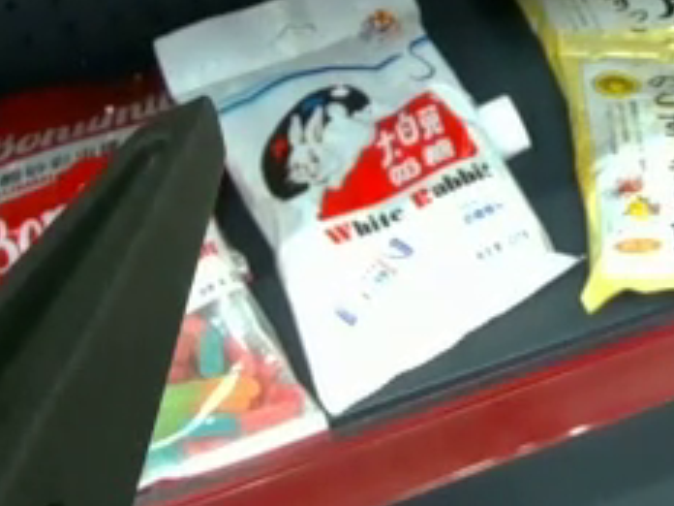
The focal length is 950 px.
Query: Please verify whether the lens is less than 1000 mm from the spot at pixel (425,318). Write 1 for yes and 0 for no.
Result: 1
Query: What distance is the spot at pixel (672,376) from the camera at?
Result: 450 mm
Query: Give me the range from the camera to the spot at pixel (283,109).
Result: 486 mm
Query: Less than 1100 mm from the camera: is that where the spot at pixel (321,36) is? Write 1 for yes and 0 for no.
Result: 1
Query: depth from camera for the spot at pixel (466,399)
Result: 435 mm
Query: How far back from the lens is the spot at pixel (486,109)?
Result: 496 mm
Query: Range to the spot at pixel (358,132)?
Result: 478 mm
